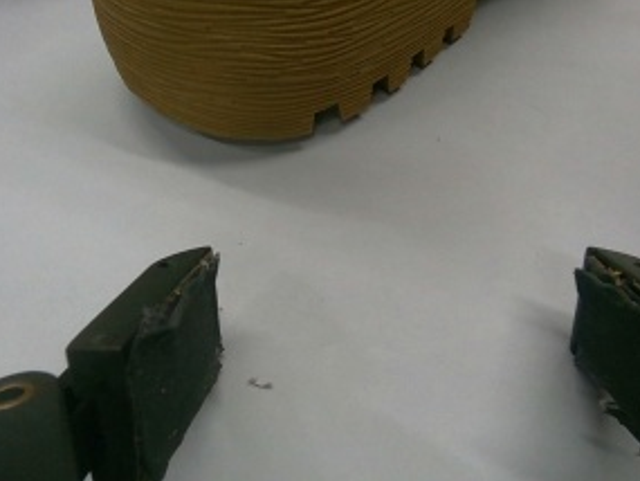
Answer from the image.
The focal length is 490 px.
Tell me the distance from the viewpoint to the spot at (165,37). (Unit: m) Digits only.
=> 0.114
Please tell me the depth of the spot at (315,234) as seen from the camera. (Unit: m) Digits only.
=> 0.120
Do you think the spot at (495,192) or the spot at (571,311) is closer to the camera?
=> spot at (571,311)
